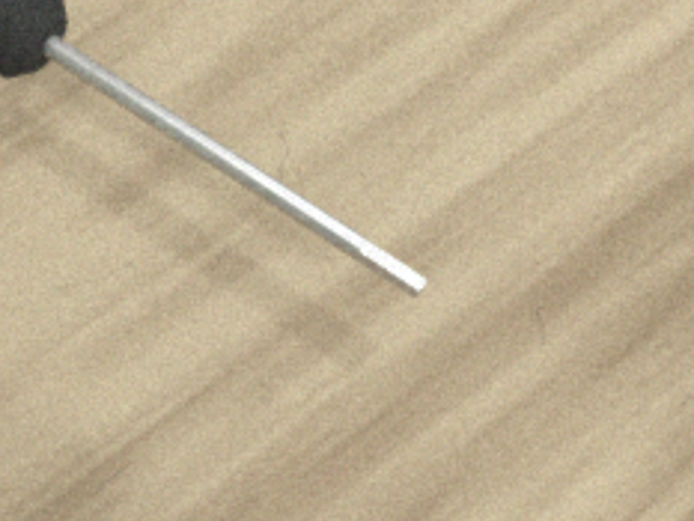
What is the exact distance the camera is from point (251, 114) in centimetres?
19.1

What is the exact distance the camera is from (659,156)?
20.1cm

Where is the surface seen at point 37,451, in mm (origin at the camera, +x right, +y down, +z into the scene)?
(-43, 27, 171)

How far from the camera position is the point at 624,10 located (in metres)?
0.207

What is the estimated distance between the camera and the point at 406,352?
18.4cm

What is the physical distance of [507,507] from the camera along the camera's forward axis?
18.1 cm

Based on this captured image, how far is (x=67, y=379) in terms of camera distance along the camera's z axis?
17.4 cm

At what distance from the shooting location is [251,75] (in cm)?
19.3

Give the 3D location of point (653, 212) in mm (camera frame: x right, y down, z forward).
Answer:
(46, -7, 198)

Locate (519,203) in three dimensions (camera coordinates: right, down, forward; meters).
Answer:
(0.026, -0.009, 0.194)

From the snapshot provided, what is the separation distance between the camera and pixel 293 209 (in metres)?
0.177

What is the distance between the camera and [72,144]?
184 millimetres
